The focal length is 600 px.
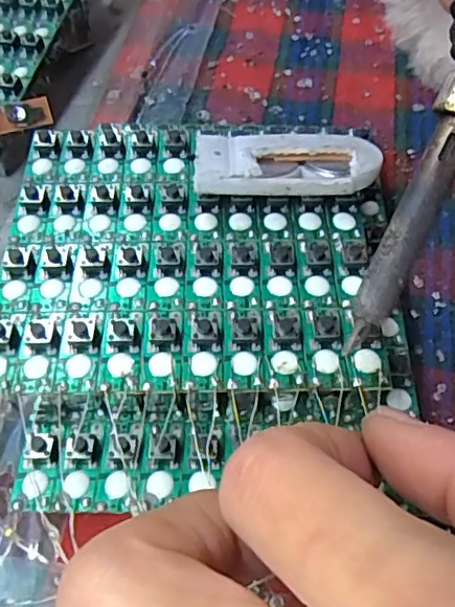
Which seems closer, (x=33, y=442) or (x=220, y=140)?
(x=33, y=442)

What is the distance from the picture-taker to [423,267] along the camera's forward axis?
0.191 m

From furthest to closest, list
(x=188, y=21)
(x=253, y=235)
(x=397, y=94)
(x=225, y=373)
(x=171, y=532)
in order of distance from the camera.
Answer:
(x=188, y=21)
(x=397, y=94)
(x=253, y=235)
(x=225, y=373)
(x=171, y=532)

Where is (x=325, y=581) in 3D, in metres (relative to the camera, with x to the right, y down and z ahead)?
(0.012, 0.034, 0.072)

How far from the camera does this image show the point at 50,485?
0.139 m

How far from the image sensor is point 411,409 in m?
0.148

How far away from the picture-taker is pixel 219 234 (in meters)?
0.162

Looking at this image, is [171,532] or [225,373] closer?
[171,532]

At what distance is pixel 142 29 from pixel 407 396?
205 mm

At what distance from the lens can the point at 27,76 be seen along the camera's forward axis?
0.226 metres

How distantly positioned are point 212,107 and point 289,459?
0.590 ft

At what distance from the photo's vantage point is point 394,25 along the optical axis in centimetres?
23.9

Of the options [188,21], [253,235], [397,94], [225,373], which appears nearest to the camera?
[225,373]

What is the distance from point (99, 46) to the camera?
26.8 cm

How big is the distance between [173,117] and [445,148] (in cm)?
13.9

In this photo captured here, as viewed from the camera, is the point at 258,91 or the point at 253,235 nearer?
the point at 253,235

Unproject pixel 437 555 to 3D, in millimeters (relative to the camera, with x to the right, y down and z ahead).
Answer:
(24, 28, 67)

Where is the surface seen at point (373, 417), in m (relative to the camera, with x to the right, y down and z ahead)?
(0.030, 0.023, 0.121)

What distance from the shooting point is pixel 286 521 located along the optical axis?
3.20 inches

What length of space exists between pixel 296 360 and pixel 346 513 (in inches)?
2.50

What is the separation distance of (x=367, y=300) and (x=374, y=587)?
0.068 m

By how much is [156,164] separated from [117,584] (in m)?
0.125

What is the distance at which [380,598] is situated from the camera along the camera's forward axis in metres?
0.065
